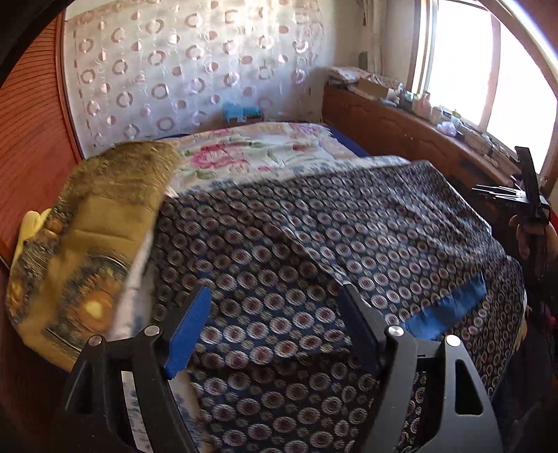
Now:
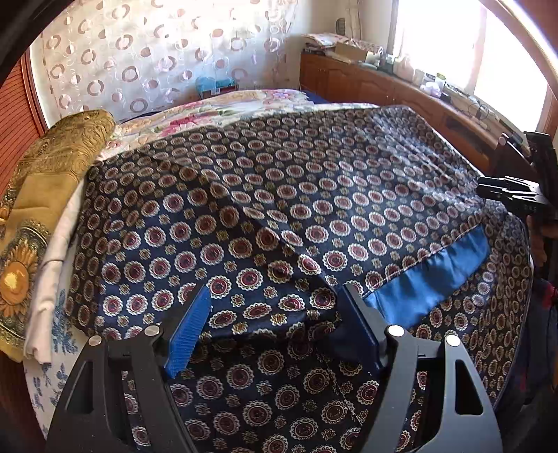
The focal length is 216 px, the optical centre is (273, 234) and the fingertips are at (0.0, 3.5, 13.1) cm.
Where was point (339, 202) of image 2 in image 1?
[379, 258]
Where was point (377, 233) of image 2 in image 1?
[404, 282]
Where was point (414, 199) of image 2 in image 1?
[431, 254]
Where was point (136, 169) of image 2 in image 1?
[217, 215]
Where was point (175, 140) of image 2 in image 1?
[248, 191]
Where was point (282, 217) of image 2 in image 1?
[342, 271]
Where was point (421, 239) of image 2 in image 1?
[434, 286]
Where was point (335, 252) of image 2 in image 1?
[379, 296]
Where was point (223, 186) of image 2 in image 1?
[300, 244]
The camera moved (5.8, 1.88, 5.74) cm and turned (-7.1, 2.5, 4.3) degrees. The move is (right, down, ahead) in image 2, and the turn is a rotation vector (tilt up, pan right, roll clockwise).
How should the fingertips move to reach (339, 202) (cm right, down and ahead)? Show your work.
Same point in image 1: (379, 258)
Lens distortion: too large to triangulate
Depth ≈ 17.6 cm
Right of the camera ≈ 5.6 cm
Down from the camera ≈ -2.7 cm
From the fingertips = (right, down, depth) − fingertips = (5.6, -2.7, 17.6) − (0.0, 3.5, 13.1) = (5.6, -6.2, 4.5) cm
Would the fingertips close on that exact spot? no
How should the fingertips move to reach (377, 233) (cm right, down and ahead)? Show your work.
Same point in image 1: (404, 282)
Lens distortion: too large to triangulate
Depth ≈ 15.8 cm
Right of the camera ≈ 8.3 cm
Down from the camera ≈ -0.1 cm
From the fingertips = (right, down, depth) − fingertips = (8.3, -0.1, 15.8) − (0.0, 3.5, 13.1) = (8.3, -3.6, 2.7) cm
Would the fingertips close on that exact spot? no
